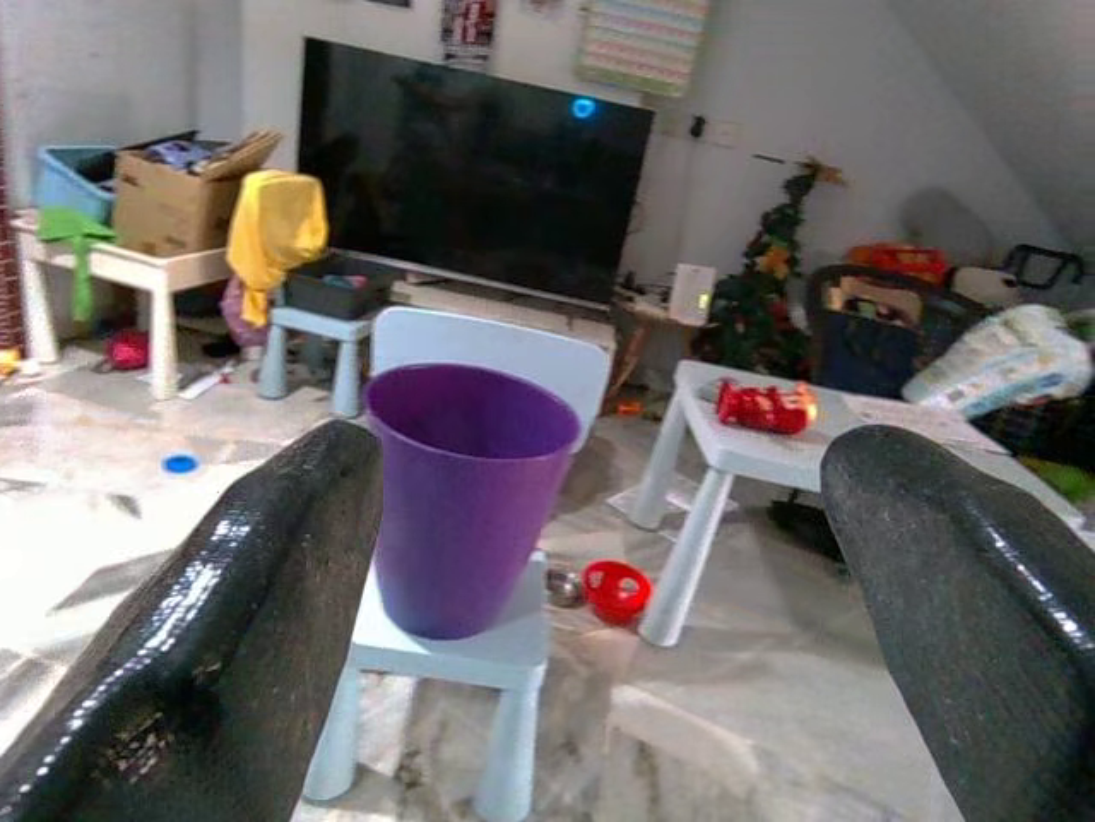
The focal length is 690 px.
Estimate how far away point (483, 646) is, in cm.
90.5
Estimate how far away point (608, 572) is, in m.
1.48
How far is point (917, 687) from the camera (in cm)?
8.0
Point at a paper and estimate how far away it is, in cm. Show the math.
Location: (945, 427)
Endpoints: (844, 401), (987, 437)
Span in the image = sqrt((987 - 844)^2 + (437 - 401)^2) = 147 px
True span ≈ 33.2 cm
Depth = focal length * true span / span in the image = 690 * 33.2 / 147 = 155.8 cm
